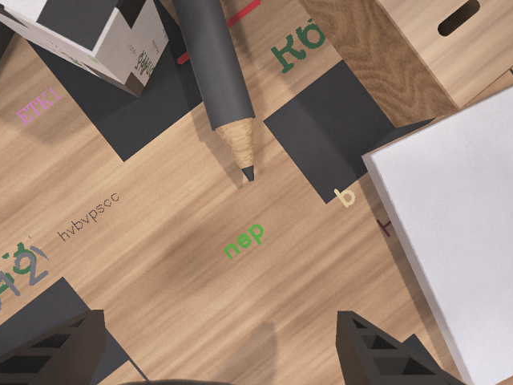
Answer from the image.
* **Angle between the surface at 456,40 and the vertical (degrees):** 90
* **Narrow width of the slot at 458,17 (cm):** 0.4
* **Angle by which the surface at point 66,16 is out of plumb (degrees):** 90
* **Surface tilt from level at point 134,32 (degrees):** 90
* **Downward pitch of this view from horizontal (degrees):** 85
